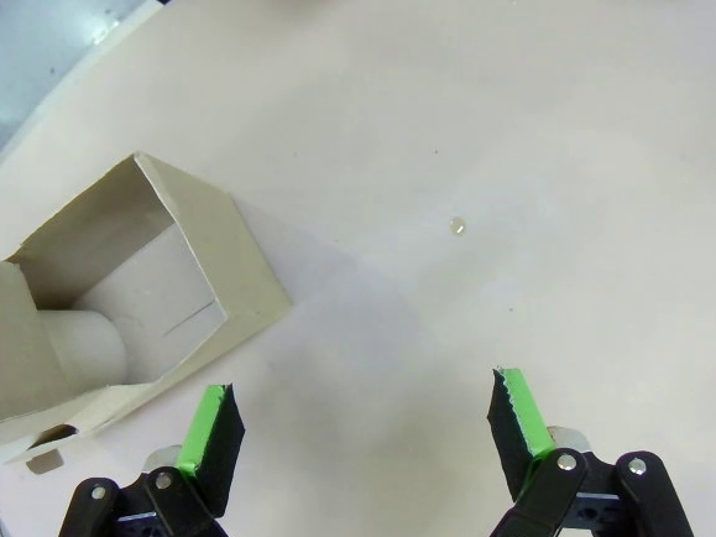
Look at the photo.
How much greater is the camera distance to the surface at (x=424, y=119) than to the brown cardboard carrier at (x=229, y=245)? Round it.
Depth-wise, the surface at (x=424, y=119) exceeds the brown cardboard carrier at (x=229, y=245) by 4 centimetres.
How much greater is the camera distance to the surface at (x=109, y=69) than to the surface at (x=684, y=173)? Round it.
Depth-wise, the surface at (x=109, y=69) exceeds the surface at (x=684, y=173) by 6 centimetres.
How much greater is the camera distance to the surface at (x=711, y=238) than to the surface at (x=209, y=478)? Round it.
Depth-wise, the surface at (x=711, y=238) exceeds the surface at (x=209, y=478) by 11 centimetres.
